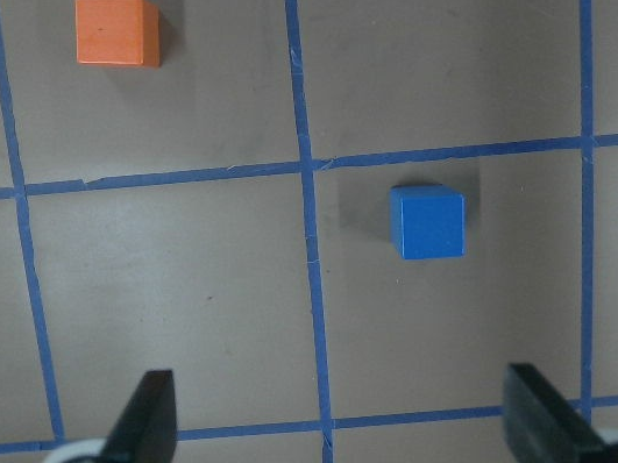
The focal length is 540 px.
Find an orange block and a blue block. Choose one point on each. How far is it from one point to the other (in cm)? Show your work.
Orange block: pixel (115, 26), depth ≈ 39.4 cm
Blue block: pixel (426, 212), depth ≈ 41.4 cm
Gap in the image plane ≈ 26.8 cm
Depth gap = 41.4 - 39.4 = 2.0 cm
Distance = √(gap in the image plane² + depth gap²) = √(26.8² + 2.0²) = 26.9 cm
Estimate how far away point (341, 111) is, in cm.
45.3
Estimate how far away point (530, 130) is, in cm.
45.5
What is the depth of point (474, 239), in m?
0.47
